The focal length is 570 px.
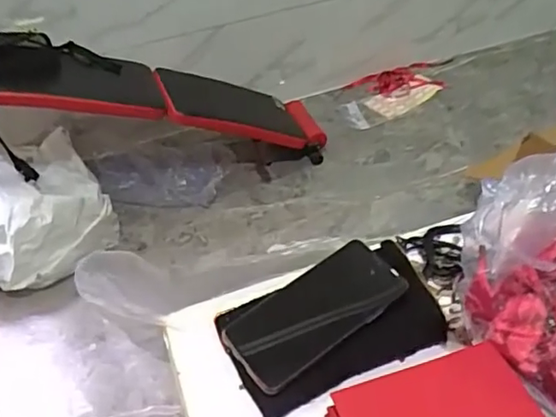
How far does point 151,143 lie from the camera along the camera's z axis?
1.928 meters

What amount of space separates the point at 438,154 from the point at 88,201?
113.8 cm

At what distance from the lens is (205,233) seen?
171.0cm

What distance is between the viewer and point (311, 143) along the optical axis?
1788 mm

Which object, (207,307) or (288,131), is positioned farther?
(288,131)

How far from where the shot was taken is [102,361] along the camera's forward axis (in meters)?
1.469

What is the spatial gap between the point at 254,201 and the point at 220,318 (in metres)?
1.255

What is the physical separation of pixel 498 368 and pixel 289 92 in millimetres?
1771

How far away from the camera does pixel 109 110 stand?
1552 mm

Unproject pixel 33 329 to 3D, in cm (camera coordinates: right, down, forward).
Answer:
(-66.5, 33.0, 154.0)

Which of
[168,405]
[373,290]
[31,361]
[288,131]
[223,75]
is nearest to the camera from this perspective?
[373,290]

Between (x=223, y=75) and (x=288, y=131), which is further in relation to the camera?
(x=223, y=75)

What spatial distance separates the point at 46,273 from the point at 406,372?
4.408 feet

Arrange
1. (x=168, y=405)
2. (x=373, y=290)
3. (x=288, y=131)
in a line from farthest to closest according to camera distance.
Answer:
(x=288, y=131) > (x=168, y=405) > (x=373, y=290)

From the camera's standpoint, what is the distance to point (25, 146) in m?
1.811

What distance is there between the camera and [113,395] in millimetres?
1426

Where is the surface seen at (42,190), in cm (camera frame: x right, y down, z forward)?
(-68.5, -5.3, 164.3)

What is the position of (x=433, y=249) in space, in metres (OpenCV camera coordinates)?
(0.160, 0.043, 0.581)

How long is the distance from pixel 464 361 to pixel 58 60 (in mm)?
1515

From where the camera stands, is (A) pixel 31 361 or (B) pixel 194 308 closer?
(B) pixel 194 308

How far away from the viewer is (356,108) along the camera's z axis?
81.24 inches

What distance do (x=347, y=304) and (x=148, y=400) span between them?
1.016 metres

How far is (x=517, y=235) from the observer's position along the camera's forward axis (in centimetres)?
40.9
